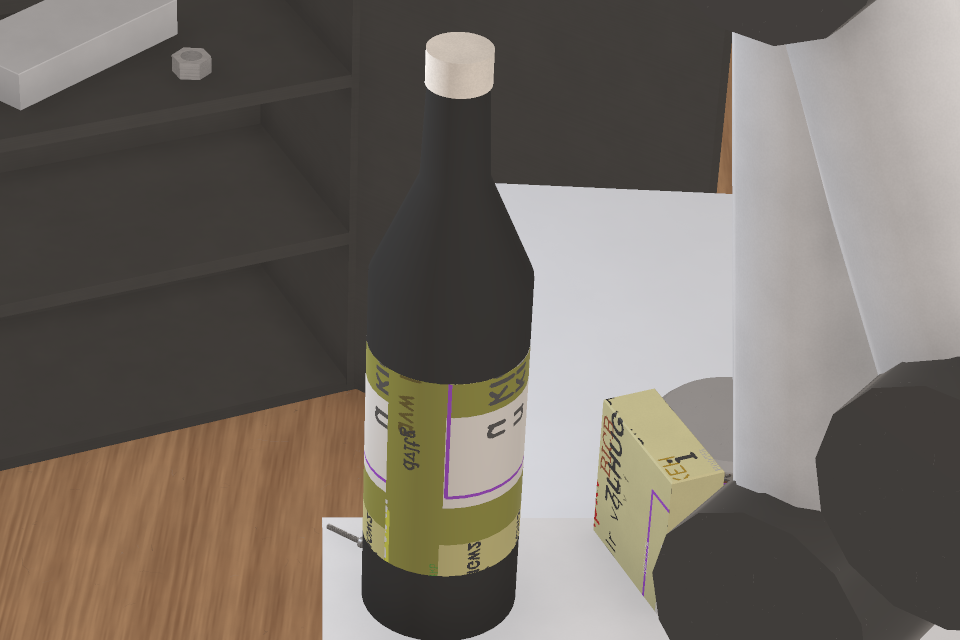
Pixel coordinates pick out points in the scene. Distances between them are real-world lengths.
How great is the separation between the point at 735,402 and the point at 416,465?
9.17 inches

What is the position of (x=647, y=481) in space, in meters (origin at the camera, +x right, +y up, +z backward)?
(0.081, -0.078, -1.326)

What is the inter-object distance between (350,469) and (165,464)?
0.179m

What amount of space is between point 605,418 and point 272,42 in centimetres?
134.2

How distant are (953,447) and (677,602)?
0.187 m

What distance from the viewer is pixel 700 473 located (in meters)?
1.307

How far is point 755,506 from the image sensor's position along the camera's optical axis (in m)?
1.065

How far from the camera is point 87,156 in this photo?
278.8cm

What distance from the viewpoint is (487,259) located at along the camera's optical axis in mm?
1222

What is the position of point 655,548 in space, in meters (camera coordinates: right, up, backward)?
(0.085, -0.111, -1.332)

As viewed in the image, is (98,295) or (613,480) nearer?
(613,480)

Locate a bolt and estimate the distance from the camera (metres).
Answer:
[345, 534], 1.385 metres

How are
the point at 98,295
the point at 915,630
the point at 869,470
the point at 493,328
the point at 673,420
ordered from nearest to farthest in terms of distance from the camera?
the point at 869,470 → the point at 915,630 → the point at 493,328 → the point at 673,420 → the point at 98,295

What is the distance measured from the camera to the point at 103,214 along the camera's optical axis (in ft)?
8.839

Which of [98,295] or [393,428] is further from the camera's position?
[98,295]

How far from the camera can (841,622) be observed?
3.461ft

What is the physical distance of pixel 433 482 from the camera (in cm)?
127.2

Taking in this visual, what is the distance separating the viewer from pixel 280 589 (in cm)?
251.5
